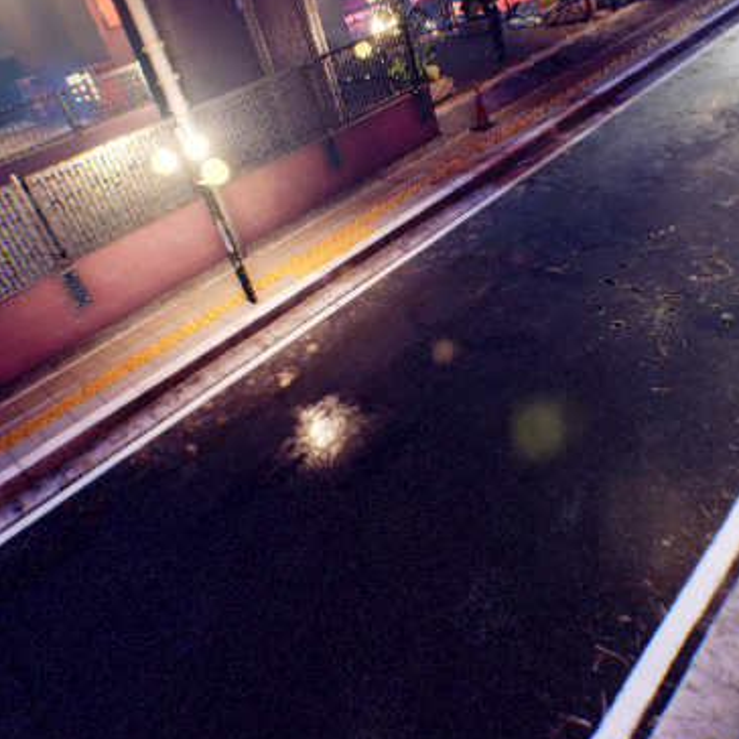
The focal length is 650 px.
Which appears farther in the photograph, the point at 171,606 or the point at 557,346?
the point at 557,346

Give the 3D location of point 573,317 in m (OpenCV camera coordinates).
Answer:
(2.11, -0.56, 6.63)

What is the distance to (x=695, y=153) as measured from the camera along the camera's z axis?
356 inches

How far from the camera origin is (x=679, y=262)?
689cm

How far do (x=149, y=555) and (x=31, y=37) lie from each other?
33184 millimetres

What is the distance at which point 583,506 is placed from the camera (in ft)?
15.5

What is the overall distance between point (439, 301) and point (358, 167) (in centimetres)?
461

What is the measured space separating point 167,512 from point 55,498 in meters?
1.44

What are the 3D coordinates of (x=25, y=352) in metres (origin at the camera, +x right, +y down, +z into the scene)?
(-4.41, -0.26, 8.50)

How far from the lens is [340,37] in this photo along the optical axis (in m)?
26.5

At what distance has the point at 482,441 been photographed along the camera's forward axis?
18.2 feet

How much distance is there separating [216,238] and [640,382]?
6633 mm

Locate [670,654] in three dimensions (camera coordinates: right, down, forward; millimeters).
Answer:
(1697, 1579, 3777)

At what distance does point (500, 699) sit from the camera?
12.7ft

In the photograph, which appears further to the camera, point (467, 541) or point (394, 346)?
point (394, 346)

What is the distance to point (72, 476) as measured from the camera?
6.85 m

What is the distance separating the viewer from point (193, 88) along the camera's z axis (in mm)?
10443

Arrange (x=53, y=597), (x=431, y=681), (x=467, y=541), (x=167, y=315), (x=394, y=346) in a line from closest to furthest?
(x=431, y=681), (x=467, y=541), (x=53, y=597), (x=394, y=346), (x=167, y=315)

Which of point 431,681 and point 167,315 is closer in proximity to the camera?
point 431,681

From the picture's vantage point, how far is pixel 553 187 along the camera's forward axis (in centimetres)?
943

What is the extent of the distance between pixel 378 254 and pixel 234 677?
6008mm

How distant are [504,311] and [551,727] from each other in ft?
14.1

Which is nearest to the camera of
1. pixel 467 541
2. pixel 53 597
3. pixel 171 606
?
pixel 467 541
